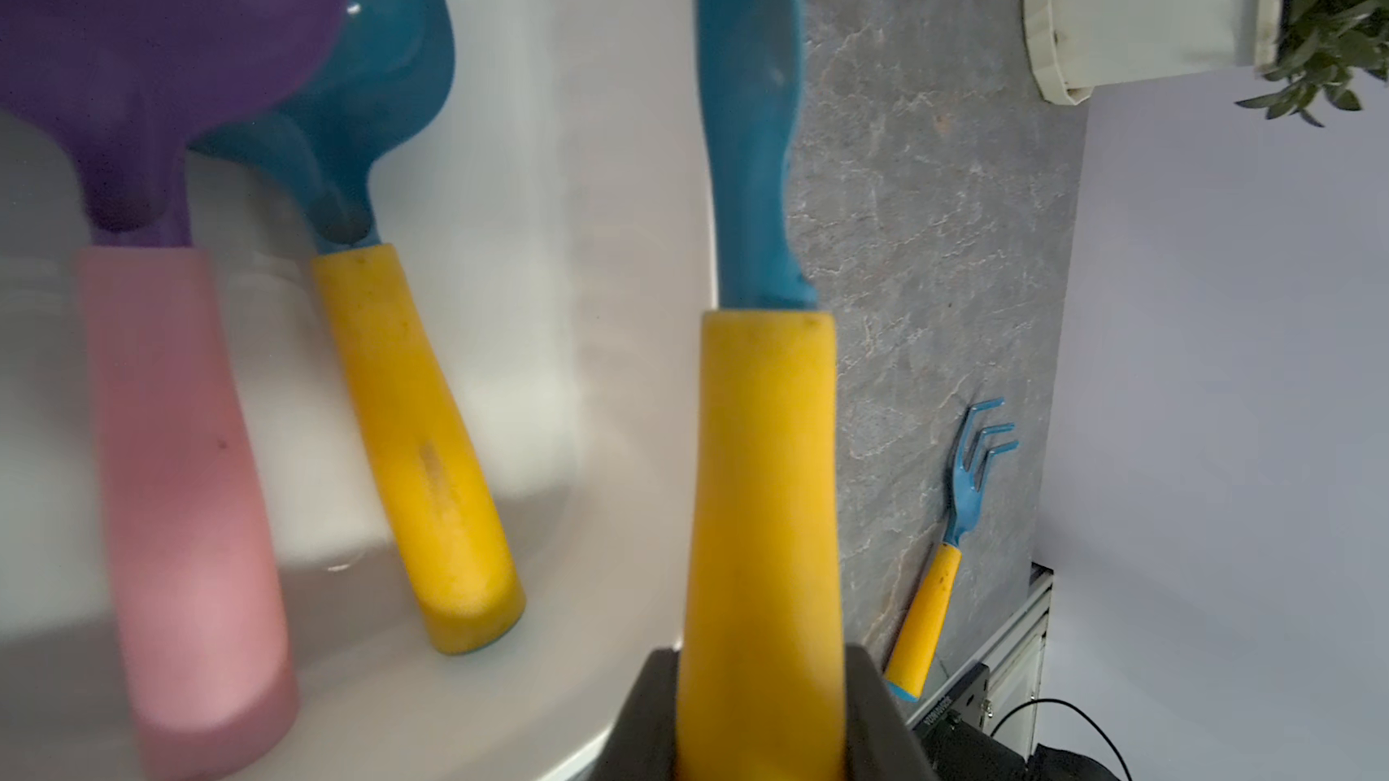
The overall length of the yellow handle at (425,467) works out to 9.8 centimeters.
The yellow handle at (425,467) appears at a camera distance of 13.3 centimeters.
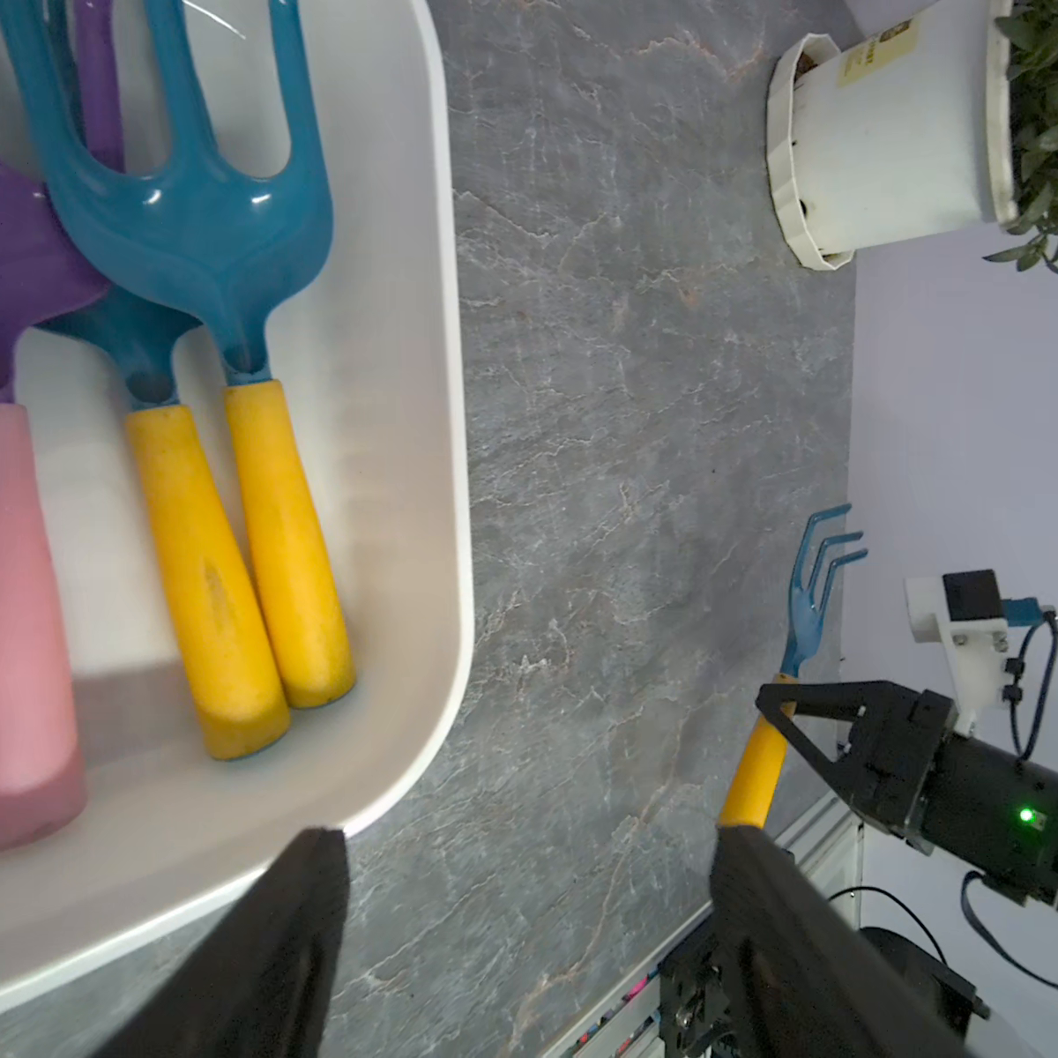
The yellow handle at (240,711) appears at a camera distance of 17.9 centimeters.
